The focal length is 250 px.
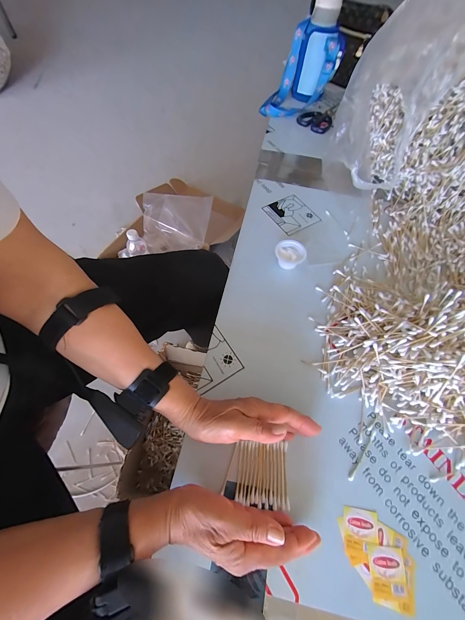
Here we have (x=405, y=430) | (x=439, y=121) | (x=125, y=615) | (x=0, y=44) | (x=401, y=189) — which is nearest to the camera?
(x=125, y=615)

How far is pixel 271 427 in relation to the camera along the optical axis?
0.883ft

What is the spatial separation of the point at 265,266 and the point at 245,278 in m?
0.04

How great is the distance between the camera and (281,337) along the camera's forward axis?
0.41m

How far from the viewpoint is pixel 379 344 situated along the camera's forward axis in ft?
1.14

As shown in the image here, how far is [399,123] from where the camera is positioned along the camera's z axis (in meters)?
0.48

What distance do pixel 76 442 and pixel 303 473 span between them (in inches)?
26.01

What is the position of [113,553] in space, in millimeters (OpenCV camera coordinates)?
(-98, 199, 208)

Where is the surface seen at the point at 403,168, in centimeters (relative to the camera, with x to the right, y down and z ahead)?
(33.8, -28.0, 50.3)

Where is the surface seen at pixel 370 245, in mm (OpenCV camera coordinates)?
(267, -126, 492)

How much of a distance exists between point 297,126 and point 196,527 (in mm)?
875

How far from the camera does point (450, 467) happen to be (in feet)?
1.07

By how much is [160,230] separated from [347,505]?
3.267 ft

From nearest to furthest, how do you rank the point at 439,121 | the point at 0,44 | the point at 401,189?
1. the point at 439,121
2. the point at 401,189
3. the point at 0,44

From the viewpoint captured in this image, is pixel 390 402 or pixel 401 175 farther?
pixel 401 175

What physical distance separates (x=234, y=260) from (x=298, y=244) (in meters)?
0.12

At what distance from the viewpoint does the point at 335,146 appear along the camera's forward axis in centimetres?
57.4

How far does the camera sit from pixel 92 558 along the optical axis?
206 mm

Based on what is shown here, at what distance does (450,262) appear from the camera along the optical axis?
1.520ft

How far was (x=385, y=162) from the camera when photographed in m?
0.50

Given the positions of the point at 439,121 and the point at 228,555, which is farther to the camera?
the point at 439,121

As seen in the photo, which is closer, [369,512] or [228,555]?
[228,555]

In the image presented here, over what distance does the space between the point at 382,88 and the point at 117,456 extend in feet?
3.41
